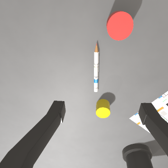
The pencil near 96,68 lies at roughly 27.0 centimetres from the camera.
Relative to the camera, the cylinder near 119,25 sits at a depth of 20.4 centimetres.
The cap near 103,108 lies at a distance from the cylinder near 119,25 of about 16.8 centimetres.
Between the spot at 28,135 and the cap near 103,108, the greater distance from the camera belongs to the cap near 103,108.
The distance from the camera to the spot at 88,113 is 34.4 centimetres.
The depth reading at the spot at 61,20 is 24.2 centimetres.
